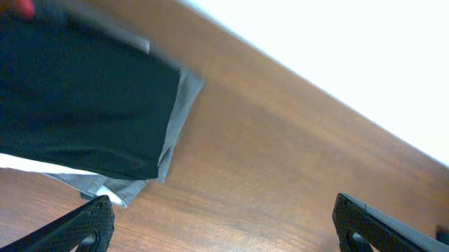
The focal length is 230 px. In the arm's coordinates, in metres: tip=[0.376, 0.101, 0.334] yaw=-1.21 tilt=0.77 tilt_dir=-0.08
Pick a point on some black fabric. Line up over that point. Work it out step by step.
Black fabric: at (88, 90)
Going straight down, the gripper lands at: (150, 183)
Gap right in the image ~ -0.101 m
Gap up in the image ~ 0.126 m
Image right, in the arm's axes = (cos(yaw), sin(yaw)) = (cos(-1.21), sin(-1.21)) = (0.353, -0.936)
Image up, in the arm's axes = (-sin(yaw), cos(yaw)) = (0.936, 0.353)
Move = gap right * image right + gap up * image up = -0.101 * (0.353, -0.936) + 0.126 * (0.936, 0.353) = (0.082, 0.139) m
Target = tip + move = (0.376, 0.101) + (0.082, 0.139) = (0.458, 0.240) m
Distance to move = sqrt(0.082**2 + 0.139**2) = 0.161 m
Lined up before the move (within 0.02 m)? 0.161 >= 0.02, so no
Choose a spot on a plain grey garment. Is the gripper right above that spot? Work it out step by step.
Plain grey garment: at (94, 185)
Going straight down, the gripper lands at: (150, 183)
Gap right in the image ~ -0.085 m
Gap up in the image ~ -0.002 m
Image right, in the arm's axes = (cos(yaw), sin(yaw)) = (cos(-1.21), sin(-1.21)) = (0.353, -0.936)
Image up, in the arm's axes = (-sin(yaw), cos(yaw)) = (0.936, 0.353)
Move = gap right * image right + gap up * image up = -0.085 * (0.353, -0.936) + (-0.002) * (0.936, 0.353) = (-0.032, 0.079) m
Target = tip + move = (0.376, 0.101) + (-0.032, 0.079) = (0.344, 0.180) m
Distance to move = sqrt((-0.032)**2 + 0.079**2) = 0.085 m
Lined up (within 0.02 m)? 0.085 >= 0.02, so no
